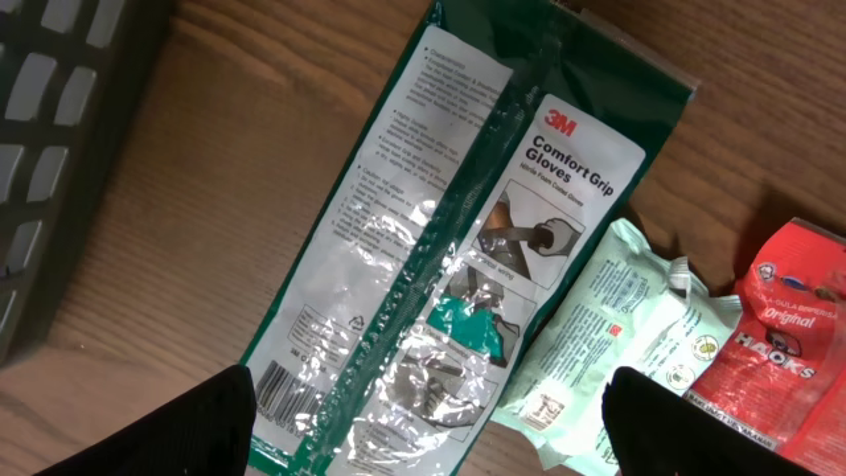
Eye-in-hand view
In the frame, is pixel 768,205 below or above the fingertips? In the frame, pixel 768,205 is above the fingertips.
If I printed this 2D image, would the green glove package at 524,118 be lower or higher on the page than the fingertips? In the 2D image, the green glove package at 524,118 appears higher than the fingertips.
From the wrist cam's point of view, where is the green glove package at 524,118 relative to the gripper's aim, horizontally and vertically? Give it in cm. About 4.9 centimeters right and 3.2 centimeters up.
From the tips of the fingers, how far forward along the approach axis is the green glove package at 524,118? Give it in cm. 14.5 centimeters or so.
